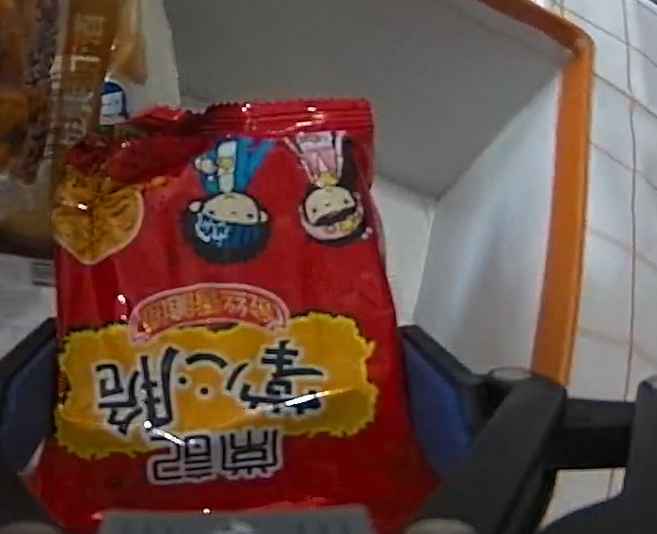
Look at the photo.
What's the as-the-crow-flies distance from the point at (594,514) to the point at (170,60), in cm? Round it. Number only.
21
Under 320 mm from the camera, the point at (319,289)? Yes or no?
Yes.
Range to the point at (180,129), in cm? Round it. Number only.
16
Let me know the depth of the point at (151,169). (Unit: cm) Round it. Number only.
15
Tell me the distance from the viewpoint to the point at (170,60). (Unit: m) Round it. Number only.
0.23
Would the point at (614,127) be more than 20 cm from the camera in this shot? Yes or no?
Yes.
